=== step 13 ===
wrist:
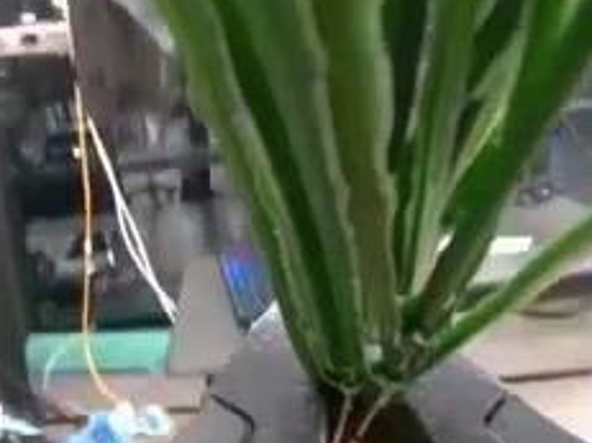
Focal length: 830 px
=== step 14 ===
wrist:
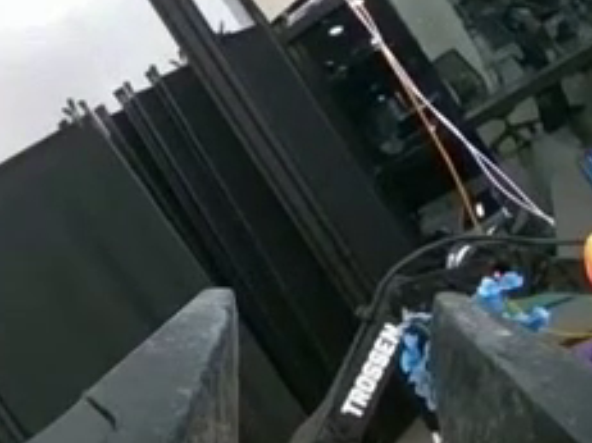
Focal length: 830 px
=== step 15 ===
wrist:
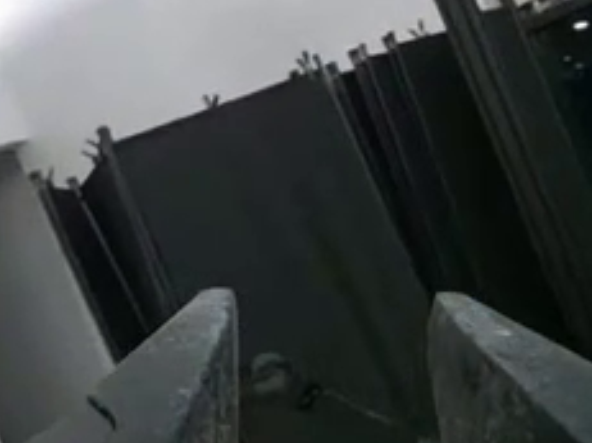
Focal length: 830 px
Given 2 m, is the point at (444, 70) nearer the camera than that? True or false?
false
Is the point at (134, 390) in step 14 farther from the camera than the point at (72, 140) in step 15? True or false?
false
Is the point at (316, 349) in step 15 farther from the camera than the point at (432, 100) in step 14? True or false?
false
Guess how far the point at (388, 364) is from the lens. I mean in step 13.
approximately 0.08 m
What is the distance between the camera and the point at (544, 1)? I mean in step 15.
approximately 3.67 m
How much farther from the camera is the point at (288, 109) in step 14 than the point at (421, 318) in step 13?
3.30 m
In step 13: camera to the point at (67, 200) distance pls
approximately 3.59 m
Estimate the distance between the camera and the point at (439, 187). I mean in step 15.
approximately 3.11 m
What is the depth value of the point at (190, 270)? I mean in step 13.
approximately 1.77 m
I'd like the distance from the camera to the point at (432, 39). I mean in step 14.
approximately 3.90 m
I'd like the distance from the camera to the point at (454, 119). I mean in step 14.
approximately 3.90 m
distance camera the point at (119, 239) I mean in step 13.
approximately 3.59 m
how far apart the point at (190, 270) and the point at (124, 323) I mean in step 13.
approximately 2.02 m
